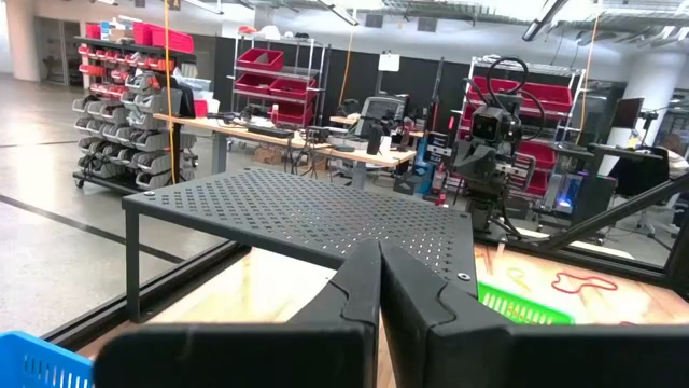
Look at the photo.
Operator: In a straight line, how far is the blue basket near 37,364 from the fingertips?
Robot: ~0.287 meters.
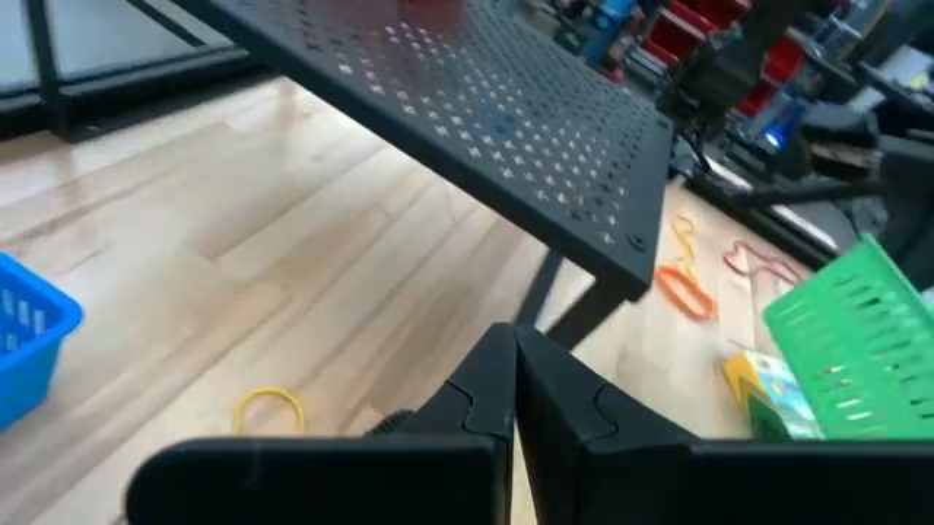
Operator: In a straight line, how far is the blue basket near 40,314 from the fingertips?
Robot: ~0.176 meters.
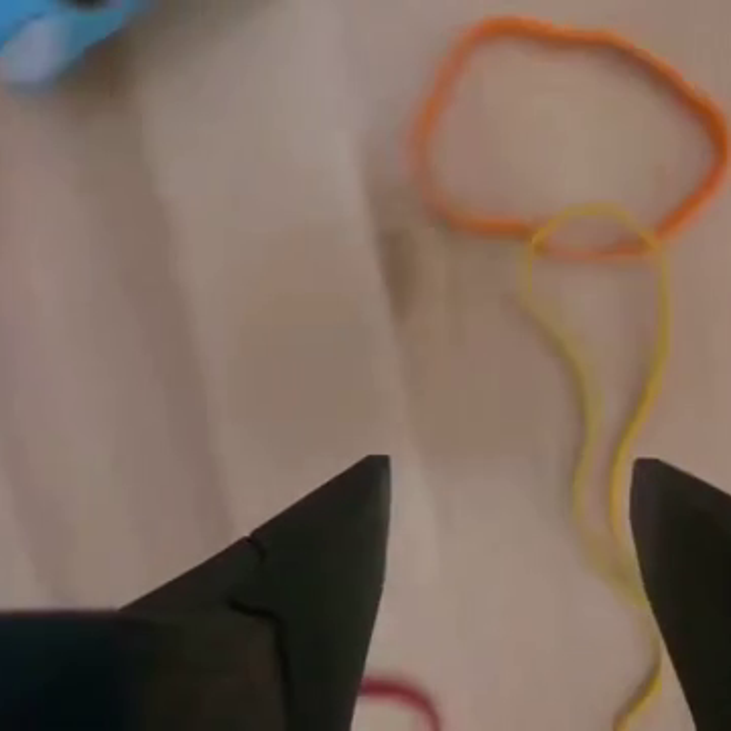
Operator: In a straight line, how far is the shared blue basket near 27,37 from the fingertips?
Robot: ~0.115 meters.
